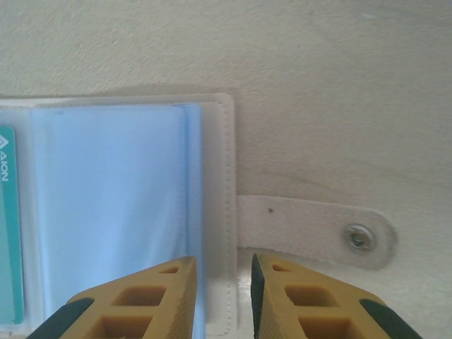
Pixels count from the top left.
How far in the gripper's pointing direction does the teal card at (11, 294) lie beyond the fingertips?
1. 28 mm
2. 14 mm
2.
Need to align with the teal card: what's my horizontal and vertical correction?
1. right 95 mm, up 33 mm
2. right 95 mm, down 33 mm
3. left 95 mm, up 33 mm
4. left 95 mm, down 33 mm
4.
